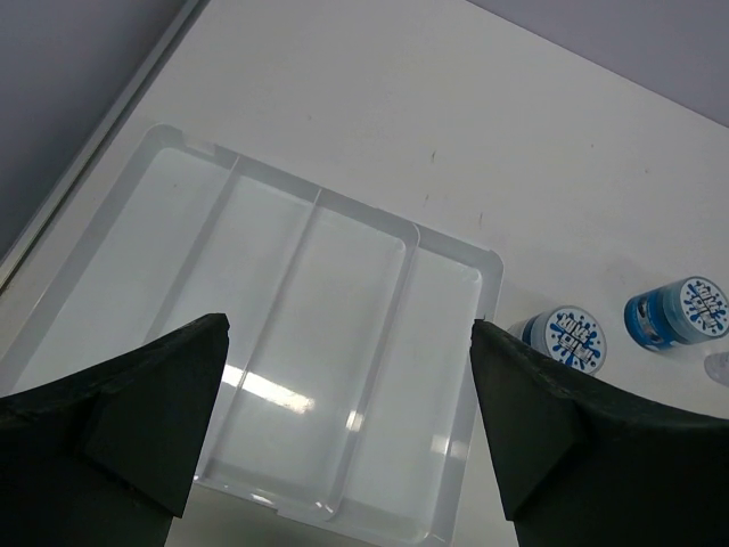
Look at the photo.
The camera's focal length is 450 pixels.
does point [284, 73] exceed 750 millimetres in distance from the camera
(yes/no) no
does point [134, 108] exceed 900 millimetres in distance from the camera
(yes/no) no
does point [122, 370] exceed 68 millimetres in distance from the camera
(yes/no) yes
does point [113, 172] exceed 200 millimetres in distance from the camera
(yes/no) yes
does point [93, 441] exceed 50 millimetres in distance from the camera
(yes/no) yes
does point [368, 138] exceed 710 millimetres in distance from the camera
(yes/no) no
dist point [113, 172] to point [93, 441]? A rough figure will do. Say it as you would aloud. three hundred eighty-four millimetres
